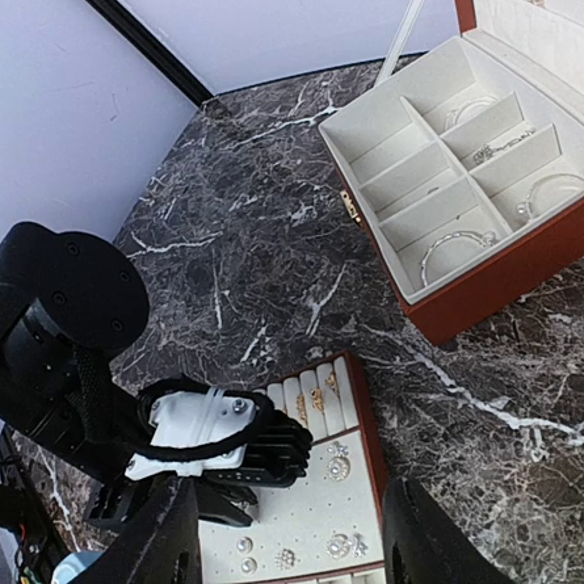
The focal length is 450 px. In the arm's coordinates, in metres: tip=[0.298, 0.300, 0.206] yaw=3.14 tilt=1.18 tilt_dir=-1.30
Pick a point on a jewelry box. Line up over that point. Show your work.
Jewelry box: pixel (505, 183)
Going straight down, the gripper lands at: (473, 524)
Error right in the image ≈ 0.083 m
Error up in the image ≈ 0.230 m
Image right, in the arm's axes = (cos(yaw), sin(yaw)) = (cos(3.14), sin(3.14)) = (-1.000, 0.002)
Image up, in the arm's axes = (-sin(yaw), cos(yaw)) = (-0.002, -1.000)
Move = error right × image right + error up × image up = 0.083 × (-1.000, 0.002) + 0.230 × (-0.002, -1.000) = (-0.083, -0.230) m
Target = tip + move = (0.298, 0.300) + (-0.083, -0.230) = (0.215, 0.070) m
Length of the move = √((-0.083)² + (-0.230)²) = 0.245 m
Lined up before moving (within 0.02 m)? 0.245 ≥ 0.02, so no
